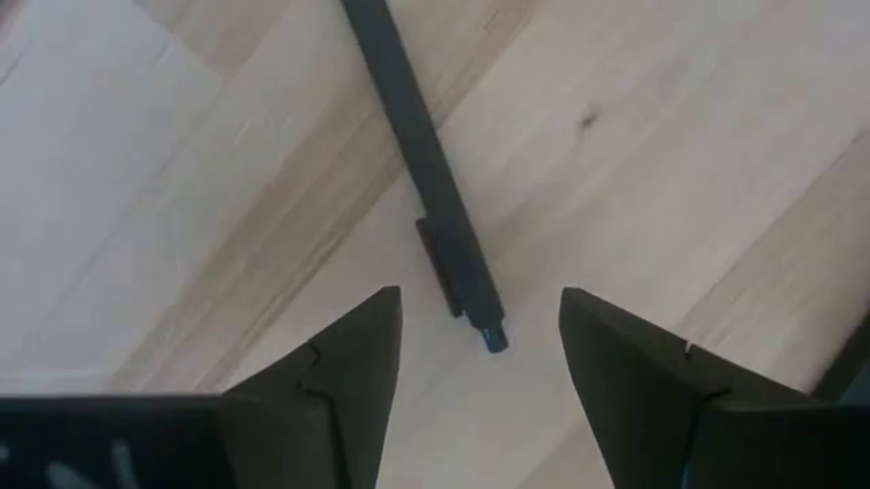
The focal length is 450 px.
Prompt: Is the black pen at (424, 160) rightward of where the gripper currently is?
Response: nope

